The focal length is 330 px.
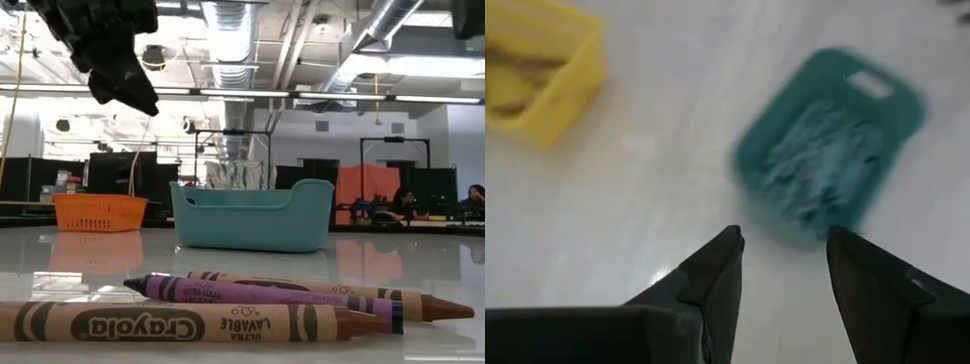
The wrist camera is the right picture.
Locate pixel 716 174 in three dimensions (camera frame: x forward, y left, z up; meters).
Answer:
(0.281, 0.008, 0.006)

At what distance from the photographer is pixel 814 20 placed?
14.45 inches

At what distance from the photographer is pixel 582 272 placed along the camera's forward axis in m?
0.244

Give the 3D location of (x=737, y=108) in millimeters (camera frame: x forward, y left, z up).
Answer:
(312, -10, 69)

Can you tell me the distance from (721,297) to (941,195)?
279mm

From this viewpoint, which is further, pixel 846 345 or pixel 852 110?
pixel 852 110

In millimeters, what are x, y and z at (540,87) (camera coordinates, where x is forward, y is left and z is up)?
(312, 169, 86)

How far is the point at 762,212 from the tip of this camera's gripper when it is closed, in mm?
157

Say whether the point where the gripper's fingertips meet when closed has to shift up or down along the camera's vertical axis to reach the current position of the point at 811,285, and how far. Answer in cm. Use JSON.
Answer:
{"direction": "down", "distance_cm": 5.8}

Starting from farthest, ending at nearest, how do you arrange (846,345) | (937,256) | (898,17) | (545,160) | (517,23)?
(898,17), (517,23), (545,160), (937,256), (846,345)

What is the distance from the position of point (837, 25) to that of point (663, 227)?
295 millimetres

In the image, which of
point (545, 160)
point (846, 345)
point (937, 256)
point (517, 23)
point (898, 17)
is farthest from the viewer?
point (898, 17)

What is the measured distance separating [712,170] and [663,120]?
69 millimetres

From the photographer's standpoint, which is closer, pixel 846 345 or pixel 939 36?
pixel 846 345

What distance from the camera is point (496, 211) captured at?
0.864 feet

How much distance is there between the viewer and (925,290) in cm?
6.0

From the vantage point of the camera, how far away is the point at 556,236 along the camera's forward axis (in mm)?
256

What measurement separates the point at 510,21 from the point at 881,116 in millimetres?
355

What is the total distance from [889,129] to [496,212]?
0.330m

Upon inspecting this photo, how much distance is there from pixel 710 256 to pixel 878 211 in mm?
228

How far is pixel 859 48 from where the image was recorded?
35.0cm

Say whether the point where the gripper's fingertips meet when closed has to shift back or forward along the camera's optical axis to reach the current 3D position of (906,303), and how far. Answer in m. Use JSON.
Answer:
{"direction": "back", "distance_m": 0.051}

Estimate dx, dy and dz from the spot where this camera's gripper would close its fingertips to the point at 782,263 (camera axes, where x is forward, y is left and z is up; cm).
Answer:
(14.0, -2.3, -4.2)

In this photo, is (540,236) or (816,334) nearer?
(816,334)

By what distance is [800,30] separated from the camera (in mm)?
359

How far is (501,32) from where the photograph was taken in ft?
1.079

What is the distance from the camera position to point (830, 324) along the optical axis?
229 mm
